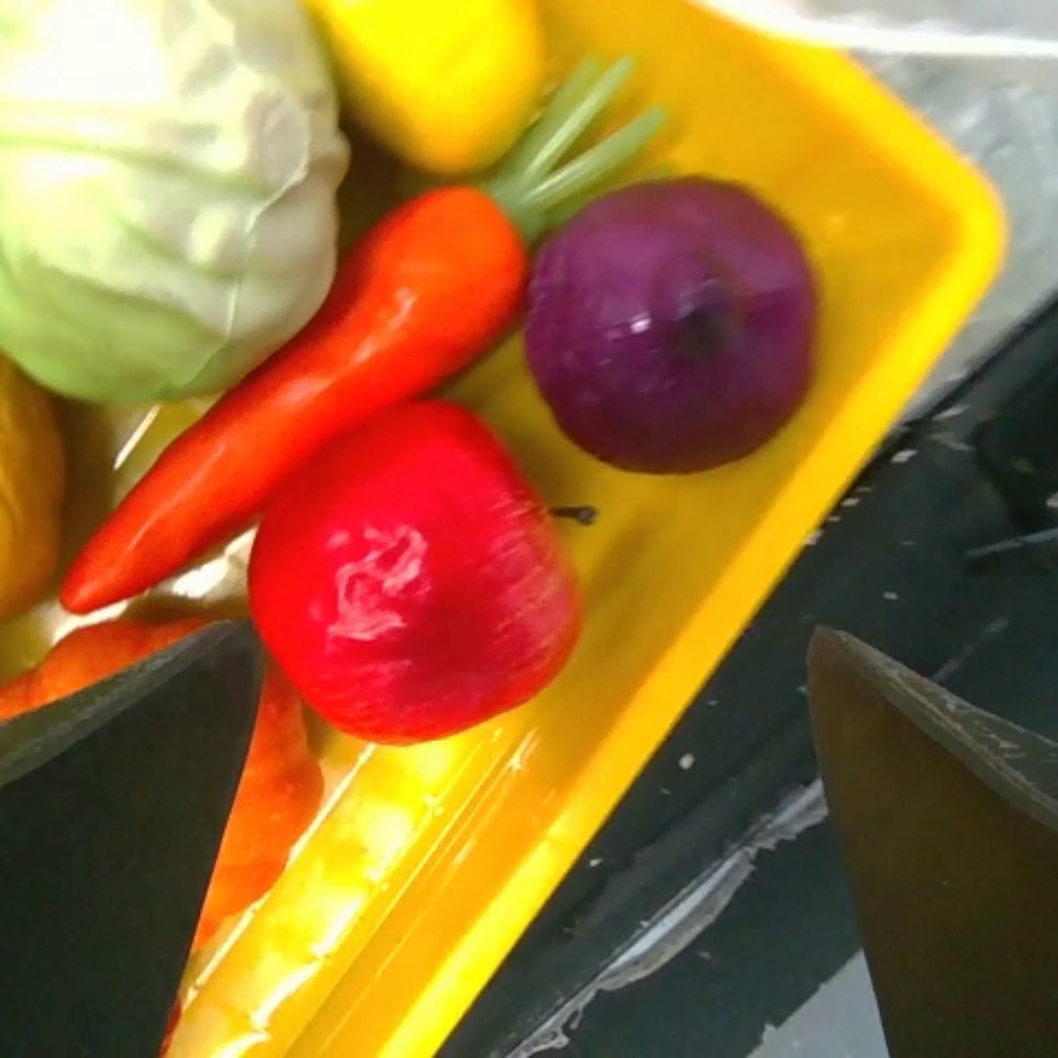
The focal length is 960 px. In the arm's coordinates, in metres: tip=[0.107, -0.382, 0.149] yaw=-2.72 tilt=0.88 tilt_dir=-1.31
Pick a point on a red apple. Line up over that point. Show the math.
Red apple: pixel (413, 589)
Spot straight below the gripper: (491, 610)
Error right in the image ≈ -0.017 m
Error up in the image ≈ 0.004 m
Image right, in the arm's axes = (cos(yaw), sin(yaw)) = (cos(-2.72), sin(-2.72)) = (-0.912, -0.409)
Image up, in the arm's axes = (-sin(yaw), cos(yaw)) = (0.409, -0.912)
Move = error right × image right + error up × image up = -0.017 × (-0.912, -0.409) + 0.004 × (0.409, -0.912) = (0.017, 0.003) m
New position = tip + move = (0.107, -0.382) + (0.017, 0.003) = (0.124, -0.379) m
Distance to move = √(0.017² + 0.003²) = 0.017 m
Already lined up (within 0.02 m)? 0.017 < 0.02, so yes
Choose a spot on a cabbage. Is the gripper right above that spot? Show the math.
Cabbage: pixel (115, 153)
Spot straight below the gripper: (491, 610)
Error right in the image ≈ -0.070 m
Error up in the image ≈ 0.083 m
Image right, in the arm's axes = (cos(yaw), sin(yaw)) = (cos(-2.72), sin(-2.72)) = (-0.912, -0.409)
Image up, in the arm's axes = (-sin(yaw), cos(yaw)) = (0.409, -0.912)
Move = error right × image right + error up × image up = -0.070 × (-0.912, -0.409) + 0.083 × (0.409, -0.912) = (0.098, -0.047) m
New position = tip + move = (0.107, -0.382) + (0.098, -0.047) = (0.205, -0.429) m
Distance to move = √(0.098² + (-0.047)²) = 0.109 m
Lined up (within 0.02 m)? 0.109 ≥ 0.02, so no
